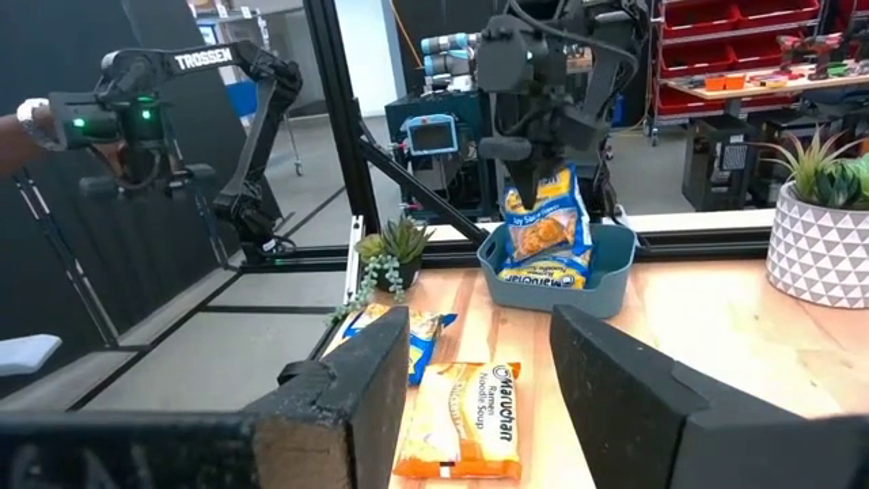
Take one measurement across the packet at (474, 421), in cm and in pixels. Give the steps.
Real size: about 9.7 cm
Opposite edges: (412, 421), (515, 421)
Size in pixels = 515 - 412 = 103 px
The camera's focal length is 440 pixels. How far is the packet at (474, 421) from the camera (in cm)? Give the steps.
Distance from the camera = focal length * real size / size in pixels = 440 * 9.7 / 103 = 41.4 cm
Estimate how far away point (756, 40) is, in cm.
348.2
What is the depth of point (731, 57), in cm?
347.9
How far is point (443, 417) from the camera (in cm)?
41.7
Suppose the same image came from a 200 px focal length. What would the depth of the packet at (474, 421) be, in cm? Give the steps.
Distance from the camera = focal length * real size / size in pixels = 200 * 9.7 / 103 = 18.8 cm
